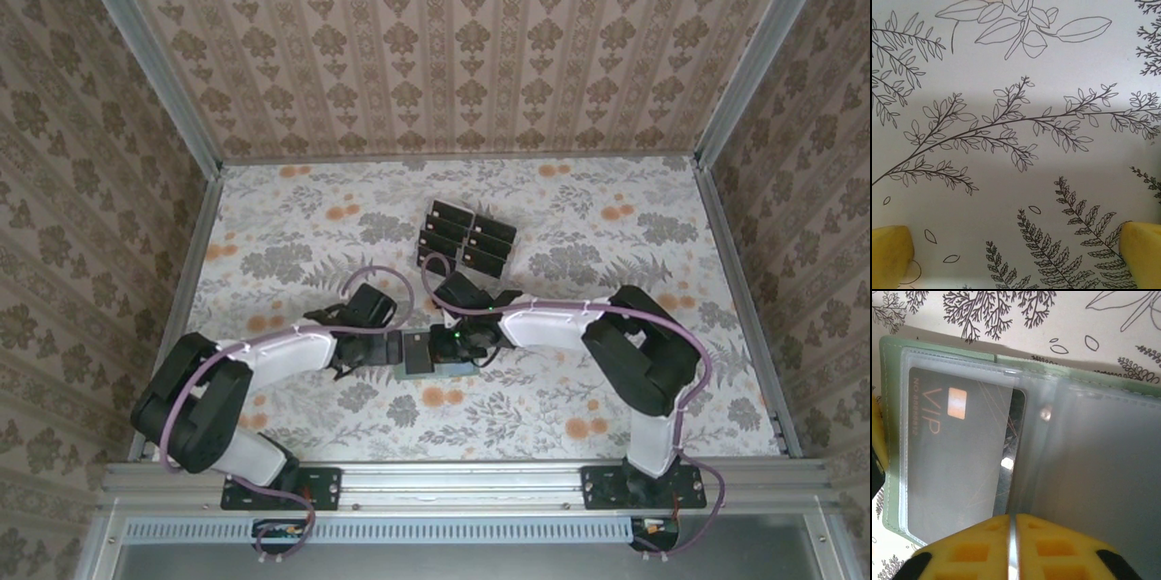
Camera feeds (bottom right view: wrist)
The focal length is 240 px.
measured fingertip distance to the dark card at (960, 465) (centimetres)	3.4
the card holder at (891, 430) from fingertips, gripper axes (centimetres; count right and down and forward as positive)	[-6.2, -2.3, 4.2]
